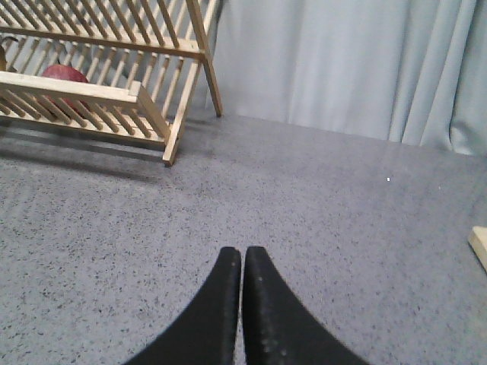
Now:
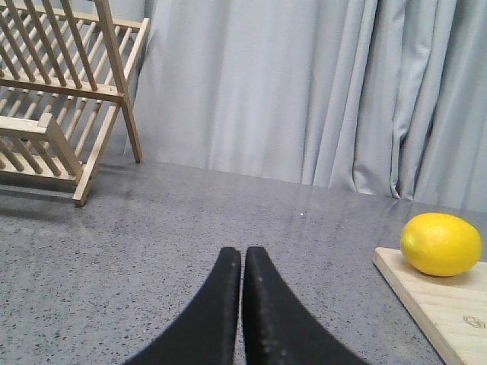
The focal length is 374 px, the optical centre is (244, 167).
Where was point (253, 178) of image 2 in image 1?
[334, 133]
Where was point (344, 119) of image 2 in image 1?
[445, 70]
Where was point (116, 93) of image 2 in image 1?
[198, 49]
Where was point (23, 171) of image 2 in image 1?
[118, 132]
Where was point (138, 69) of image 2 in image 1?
[217, 18]
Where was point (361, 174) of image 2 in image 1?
[460, 131]
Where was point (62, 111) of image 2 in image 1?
[148, 69]
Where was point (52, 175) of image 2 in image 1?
[143, 136]
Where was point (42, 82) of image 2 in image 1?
[128, 40]
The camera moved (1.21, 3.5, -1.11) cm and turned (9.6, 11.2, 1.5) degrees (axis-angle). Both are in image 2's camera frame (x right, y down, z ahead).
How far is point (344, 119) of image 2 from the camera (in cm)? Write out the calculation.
Same point in image 1: (445, 70)
Lens distortion: small
Corrected for the turn = (445, 70) rotated by (-9.6, -11.2, -1.5) degrees = (353, 136)
Parallax in y = 136 - 119 = 17 px
Pixels from centre = 136 - 167 = -31 px
Depth = (focal length × move down - pixels from centre × move ahead) / parallax = (374 × 3.5 - (-31) × (-1.11)) / 17 = (1309 - 34.41) / 17 = 1274.59 / 17 = 75.0 cm
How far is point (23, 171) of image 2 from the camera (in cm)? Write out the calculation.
Same point in image 1: (118, 132)
Lens distortion: small
Corrected for the turn = (118, 132) rotated by (-9.6, -11.2, -1.5) degrees = (30, 199)
Parallax in y = 199 - 171 = 28 px
Pixels from centre = 199 - 167 = 32 px
Depth = (focal length × move down - pixels from centre × move ahead) / parallax = (374 × 3.5 - 32 × (-1.11)) / 28 = (1309 - (-35.52)) / 28 = 1344.52 / 28 = 48.0 cm
